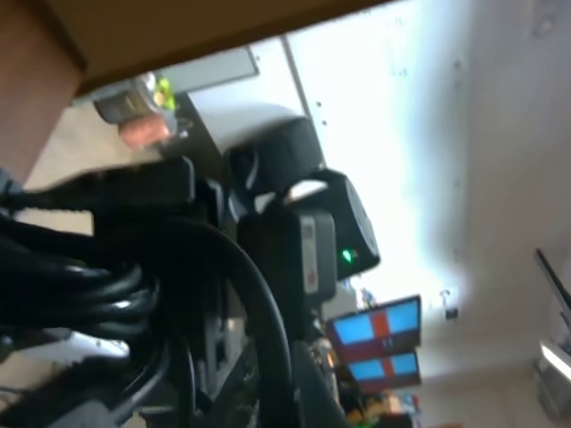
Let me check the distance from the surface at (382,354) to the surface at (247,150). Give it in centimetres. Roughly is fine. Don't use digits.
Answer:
One hundred fifty-three centimetres.
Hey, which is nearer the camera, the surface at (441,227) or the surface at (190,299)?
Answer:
The surface at (190,299).
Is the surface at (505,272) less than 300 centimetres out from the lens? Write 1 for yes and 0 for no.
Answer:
0
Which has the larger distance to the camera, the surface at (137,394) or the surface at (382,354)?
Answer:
The surface at (382,354).
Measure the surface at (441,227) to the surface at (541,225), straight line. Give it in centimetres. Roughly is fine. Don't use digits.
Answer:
Eighty-four centimetres.
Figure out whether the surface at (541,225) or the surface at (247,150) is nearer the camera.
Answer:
The surface at (247,150).
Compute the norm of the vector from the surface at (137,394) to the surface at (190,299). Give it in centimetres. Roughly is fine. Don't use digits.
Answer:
Five centimetres.
